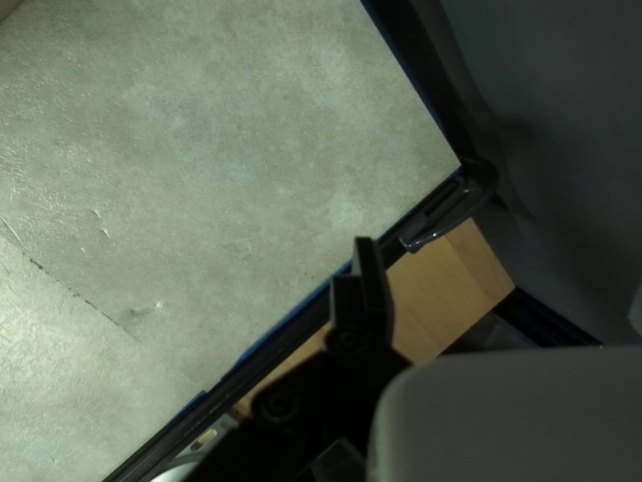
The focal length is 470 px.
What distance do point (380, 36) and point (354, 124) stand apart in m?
0.068

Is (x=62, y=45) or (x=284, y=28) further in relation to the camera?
(x=284, y=28)

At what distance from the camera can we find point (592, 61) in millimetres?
330

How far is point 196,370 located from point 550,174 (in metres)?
0.374

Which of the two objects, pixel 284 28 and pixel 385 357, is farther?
pixel 284 28

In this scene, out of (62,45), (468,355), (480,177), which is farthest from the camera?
(480,177)

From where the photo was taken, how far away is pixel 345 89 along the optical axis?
14.57 inches

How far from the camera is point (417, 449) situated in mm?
67

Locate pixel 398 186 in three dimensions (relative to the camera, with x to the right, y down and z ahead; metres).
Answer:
(0.067, -0.047, 0.414)

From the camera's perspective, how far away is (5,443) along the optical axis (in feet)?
1.259

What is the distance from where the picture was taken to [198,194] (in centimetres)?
36.3

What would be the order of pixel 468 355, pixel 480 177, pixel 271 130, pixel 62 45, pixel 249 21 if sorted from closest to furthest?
pixel 468 355, pixel 62 45, pixel 249 21, pixel 271 130, pixel 480 177

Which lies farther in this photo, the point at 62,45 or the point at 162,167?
the point at 162,167

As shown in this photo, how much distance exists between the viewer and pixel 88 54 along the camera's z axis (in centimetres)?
30.8

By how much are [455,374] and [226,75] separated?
31.0cm

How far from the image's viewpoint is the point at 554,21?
0.334 metres

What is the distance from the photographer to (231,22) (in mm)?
328

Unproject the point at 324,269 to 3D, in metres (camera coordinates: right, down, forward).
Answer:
(0.003, 0.025, 0.420)

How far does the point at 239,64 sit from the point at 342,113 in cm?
8.8

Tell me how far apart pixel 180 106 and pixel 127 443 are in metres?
0.298

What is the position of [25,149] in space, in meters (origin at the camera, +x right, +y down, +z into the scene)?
(-0.199, -0.062, 0.315)

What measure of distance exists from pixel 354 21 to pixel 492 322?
0.525m

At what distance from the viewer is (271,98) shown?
0.355m
